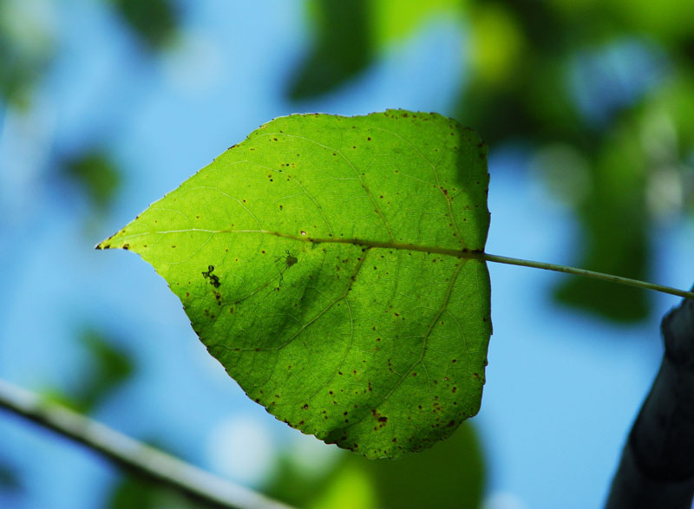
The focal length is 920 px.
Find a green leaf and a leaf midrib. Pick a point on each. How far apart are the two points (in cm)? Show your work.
Green leaf: at (337, 273), depth: about 15.8 cm
Leaf midrib: at (326, 241), depth: about 15.8 cm
Difference across the image: about 0.6 cm
Depth difference = 15.8 - 15.8 = 0.0 cm
Total distance = sqrt(difference across the image^2 + depth difference^2) = sqrt(0.6^2 + 0.0^2) = 0.6 cm
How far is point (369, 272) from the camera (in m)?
0.158
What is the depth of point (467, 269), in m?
0.162
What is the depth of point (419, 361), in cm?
16.0
